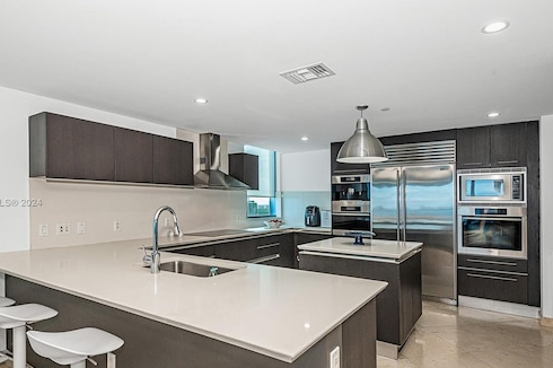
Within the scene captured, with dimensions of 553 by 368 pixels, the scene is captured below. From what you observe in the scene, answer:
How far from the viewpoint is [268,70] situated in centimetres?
258

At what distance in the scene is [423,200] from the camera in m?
4.83

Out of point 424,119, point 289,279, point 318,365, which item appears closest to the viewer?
point 318,365

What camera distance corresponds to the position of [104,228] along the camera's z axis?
359cm

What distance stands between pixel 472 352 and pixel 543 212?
1954 millimetres

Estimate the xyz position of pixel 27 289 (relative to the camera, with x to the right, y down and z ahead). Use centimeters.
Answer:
(-192, 81, 261)

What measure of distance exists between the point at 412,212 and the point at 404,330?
2125 mm

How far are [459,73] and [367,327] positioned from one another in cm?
201

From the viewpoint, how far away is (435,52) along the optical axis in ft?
7.72

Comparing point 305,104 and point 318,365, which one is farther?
point 305,104

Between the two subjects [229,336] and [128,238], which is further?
[128,238]

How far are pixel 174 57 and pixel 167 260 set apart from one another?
4.60 feet

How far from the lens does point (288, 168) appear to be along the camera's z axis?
6623mm

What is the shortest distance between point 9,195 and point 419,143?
4679 mm

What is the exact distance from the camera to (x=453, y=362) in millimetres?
2923

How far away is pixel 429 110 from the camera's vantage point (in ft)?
12.4

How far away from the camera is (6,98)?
9.49 feet

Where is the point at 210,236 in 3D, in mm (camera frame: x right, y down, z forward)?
(-787, 624, 4143)

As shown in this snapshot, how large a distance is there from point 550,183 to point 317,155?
3227 mm

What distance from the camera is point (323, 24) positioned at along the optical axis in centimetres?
194

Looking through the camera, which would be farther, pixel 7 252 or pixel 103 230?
pixel 103 230

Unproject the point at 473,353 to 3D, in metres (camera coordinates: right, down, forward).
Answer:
(1.71, 1.48, 3.11)

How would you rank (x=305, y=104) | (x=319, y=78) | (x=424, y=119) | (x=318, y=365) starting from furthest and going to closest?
(x=424, y=119), (x=305, y=104), (x=319, y=78), (x=318, y=365)
